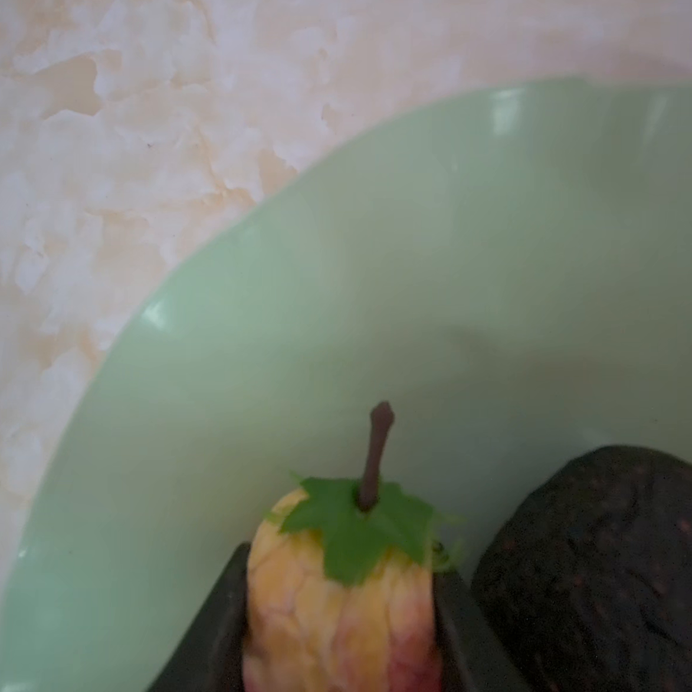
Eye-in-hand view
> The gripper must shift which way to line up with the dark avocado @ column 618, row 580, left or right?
Right
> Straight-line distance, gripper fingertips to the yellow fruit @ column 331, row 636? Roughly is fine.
3 cm
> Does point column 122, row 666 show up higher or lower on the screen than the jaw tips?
Lower
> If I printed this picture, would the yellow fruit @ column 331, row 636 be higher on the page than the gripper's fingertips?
No
